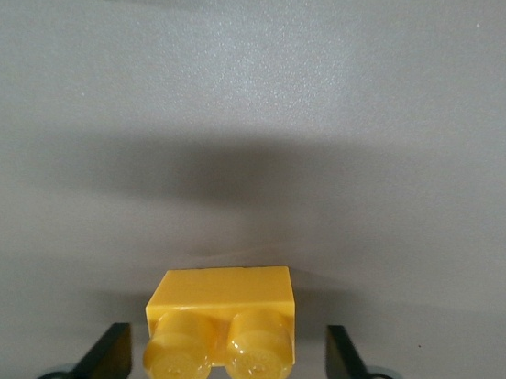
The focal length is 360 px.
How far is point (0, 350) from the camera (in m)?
0.19
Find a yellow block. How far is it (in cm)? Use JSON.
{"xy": [227, 318], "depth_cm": 14.4}
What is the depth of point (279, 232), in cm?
17.6
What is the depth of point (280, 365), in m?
0.13
